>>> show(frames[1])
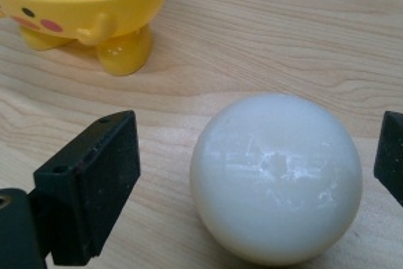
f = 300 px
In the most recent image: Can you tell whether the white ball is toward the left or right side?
right
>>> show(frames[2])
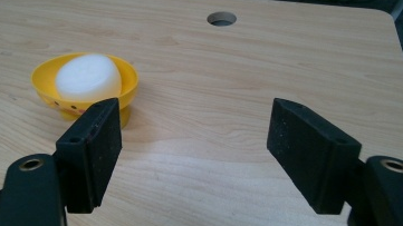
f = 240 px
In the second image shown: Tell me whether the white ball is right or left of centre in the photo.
left
